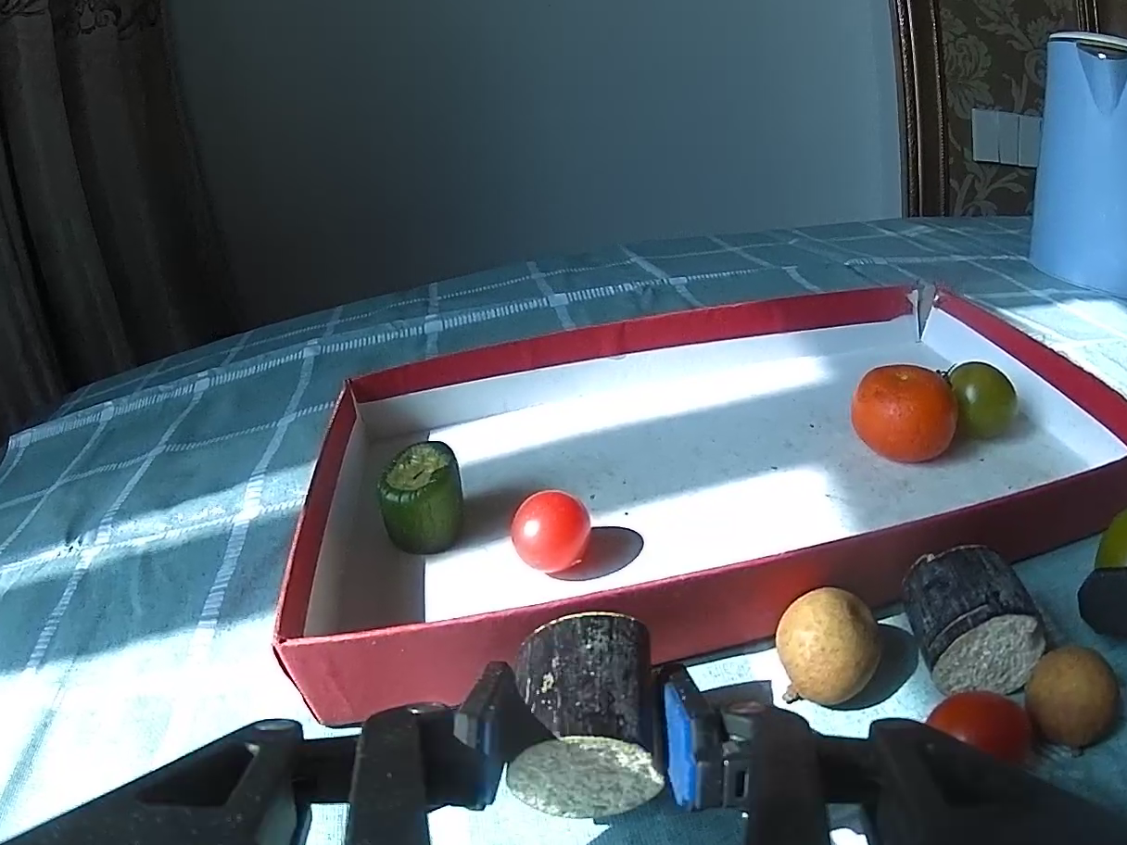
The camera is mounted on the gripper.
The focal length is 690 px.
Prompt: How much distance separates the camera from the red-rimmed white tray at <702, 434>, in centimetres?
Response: Approximately 29.9 cm.

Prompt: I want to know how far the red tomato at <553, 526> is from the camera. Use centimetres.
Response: I'd say 21.8 cm.

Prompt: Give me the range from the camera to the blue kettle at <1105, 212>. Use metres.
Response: The depth is 0.424 m.

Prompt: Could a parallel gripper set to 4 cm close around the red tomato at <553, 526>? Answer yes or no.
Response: Yes.

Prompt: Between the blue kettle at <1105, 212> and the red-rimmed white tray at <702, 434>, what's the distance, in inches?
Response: I get 18.2 in.

